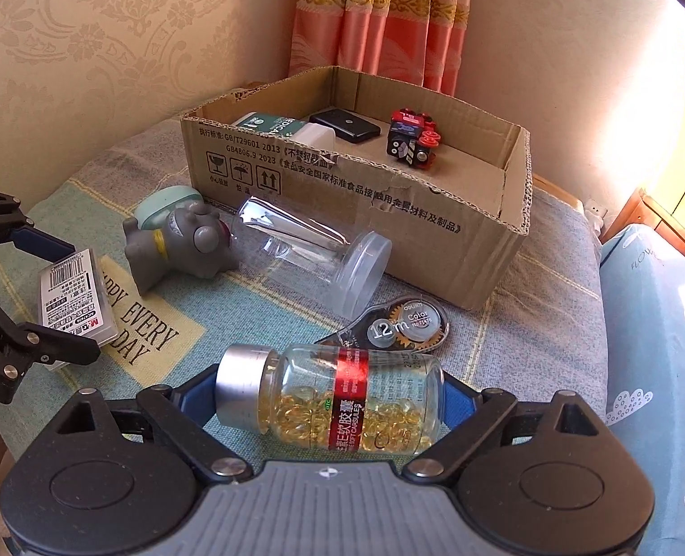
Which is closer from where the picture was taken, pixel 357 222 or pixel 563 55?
pixel 357 222

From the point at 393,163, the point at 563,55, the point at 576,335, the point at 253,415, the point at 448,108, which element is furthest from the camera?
the point at 563,55

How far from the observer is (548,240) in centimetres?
30.0

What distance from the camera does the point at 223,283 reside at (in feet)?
0.703

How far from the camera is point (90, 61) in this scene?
0.236m

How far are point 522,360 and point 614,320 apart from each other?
0.684 meters

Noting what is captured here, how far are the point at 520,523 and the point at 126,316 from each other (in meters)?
0.227

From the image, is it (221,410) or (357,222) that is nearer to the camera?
(221,410)

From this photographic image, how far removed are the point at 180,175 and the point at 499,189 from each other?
1.064 feet

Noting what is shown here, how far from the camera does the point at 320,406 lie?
0.363ft

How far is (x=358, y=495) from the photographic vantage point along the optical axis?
4.8cm

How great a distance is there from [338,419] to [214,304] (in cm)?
12.7

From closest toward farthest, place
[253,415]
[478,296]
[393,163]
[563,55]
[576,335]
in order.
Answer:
1. [253,415]
2. [478,296]
3. [576,335]
4. [393,163]
5. [563,55]

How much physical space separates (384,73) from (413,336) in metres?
0.678

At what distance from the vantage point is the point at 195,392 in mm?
100

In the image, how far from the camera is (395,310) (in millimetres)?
206

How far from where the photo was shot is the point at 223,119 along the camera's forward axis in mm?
254

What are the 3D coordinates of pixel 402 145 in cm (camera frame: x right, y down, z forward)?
(5.9, -12.9, 30.4)

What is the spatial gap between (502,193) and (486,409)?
298mm

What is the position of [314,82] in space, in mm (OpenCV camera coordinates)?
(-31, -236, 351)

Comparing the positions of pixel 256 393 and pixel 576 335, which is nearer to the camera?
pixel 256 393

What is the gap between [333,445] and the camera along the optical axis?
0.365 ft

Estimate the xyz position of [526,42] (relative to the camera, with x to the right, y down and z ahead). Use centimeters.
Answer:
(55.4, -70.4, 69.2)
